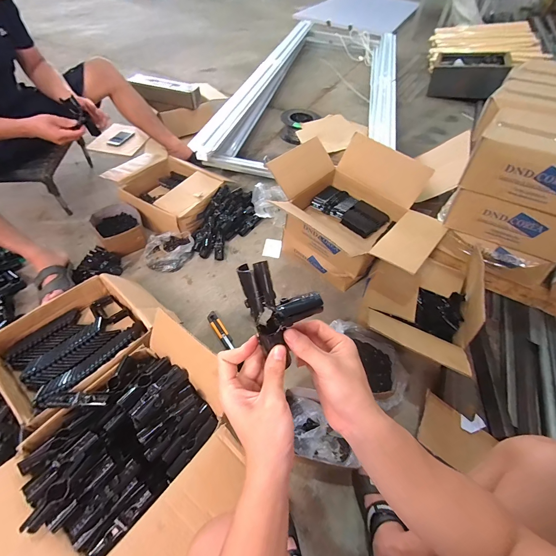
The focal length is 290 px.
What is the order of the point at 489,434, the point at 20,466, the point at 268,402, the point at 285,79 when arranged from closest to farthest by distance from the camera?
the point at 268,402, the point at 20,466, the point at 489,434, the point at 285,79

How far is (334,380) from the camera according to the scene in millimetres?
317

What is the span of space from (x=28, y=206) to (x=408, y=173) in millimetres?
1545

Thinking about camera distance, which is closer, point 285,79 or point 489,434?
point 489,434

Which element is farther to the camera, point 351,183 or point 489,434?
point 351,183

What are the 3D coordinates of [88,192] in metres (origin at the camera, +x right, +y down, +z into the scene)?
(-0.948, -0.428, 1.458)

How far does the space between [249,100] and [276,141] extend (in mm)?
250

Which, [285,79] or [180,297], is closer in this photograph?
[180,297]

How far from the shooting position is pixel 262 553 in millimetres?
257

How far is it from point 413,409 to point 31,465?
89.9 centimetres

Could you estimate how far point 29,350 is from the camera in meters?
0.796

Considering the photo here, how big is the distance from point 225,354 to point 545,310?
3.735 ft

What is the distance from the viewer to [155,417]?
0.622 metres

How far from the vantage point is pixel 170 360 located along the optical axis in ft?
2.297

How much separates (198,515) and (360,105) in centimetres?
221.4

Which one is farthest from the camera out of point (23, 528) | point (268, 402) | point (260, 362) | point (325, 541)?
point (325, 541)

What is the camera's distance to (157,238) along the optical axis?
1.112 m

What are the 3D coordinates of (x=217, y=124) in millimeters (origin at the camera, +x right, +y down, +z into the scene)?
(-284, -717, 1363)

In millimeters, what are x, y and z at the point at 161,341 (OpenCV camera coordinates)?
(-281, 153, 702)

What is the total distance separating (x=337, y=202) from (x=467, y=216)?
0.403 metres

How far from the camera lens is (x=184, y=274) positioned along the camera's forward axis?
106.7 cm

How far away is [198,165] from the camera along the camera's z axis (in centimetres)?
131.1

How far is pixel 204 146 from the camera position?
126.7 centimetres
